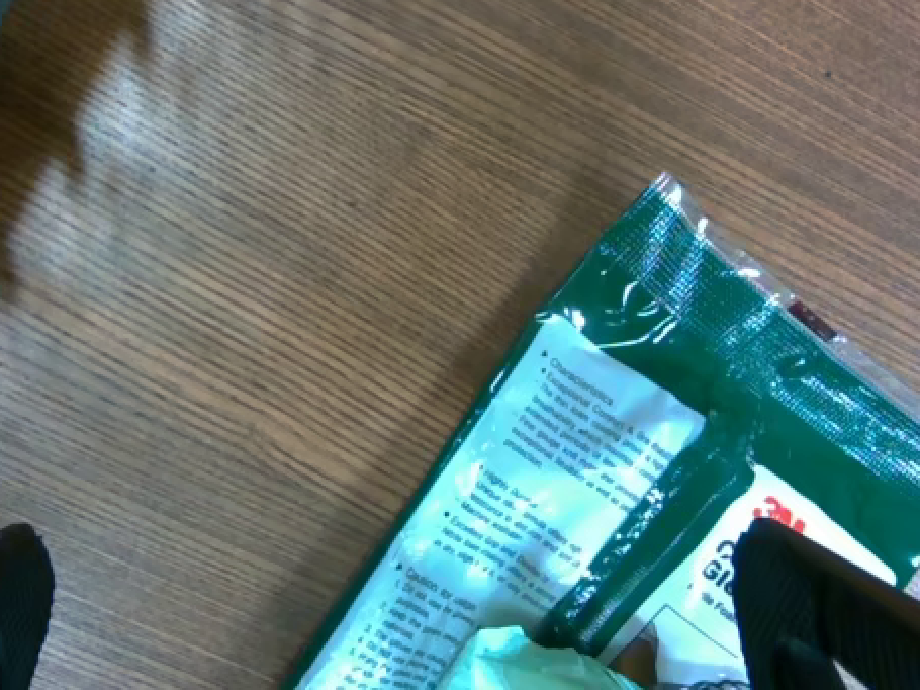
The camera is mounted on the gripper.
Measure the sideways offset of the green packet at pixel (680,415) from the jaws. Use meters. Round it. right by 0.08
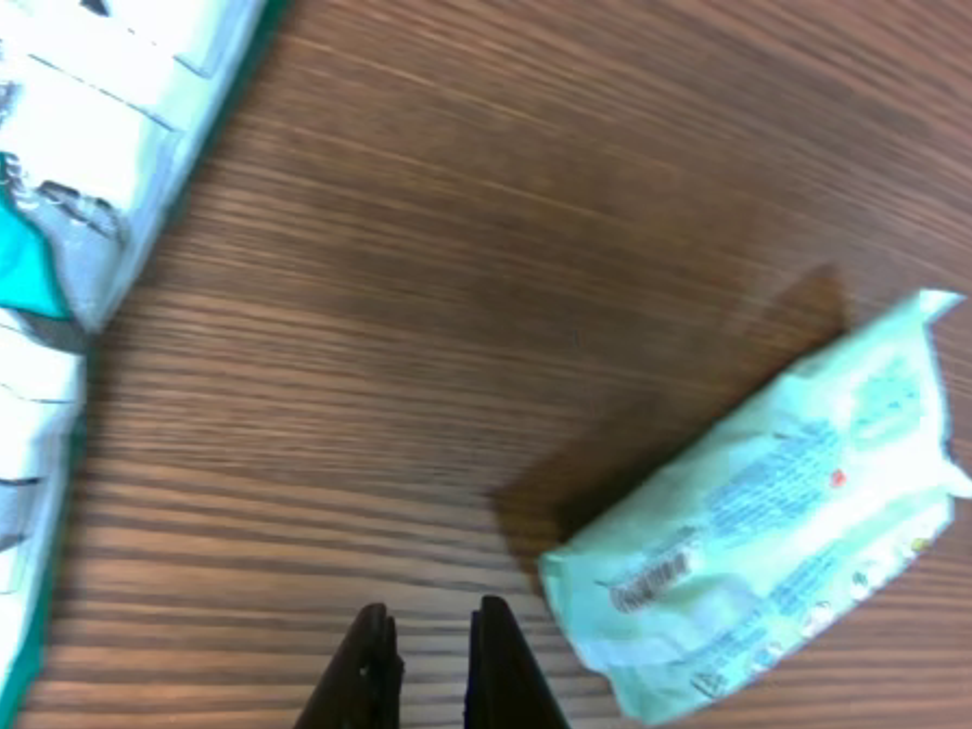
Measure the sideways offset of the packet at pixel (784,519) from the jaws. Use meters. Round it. right by 0.09
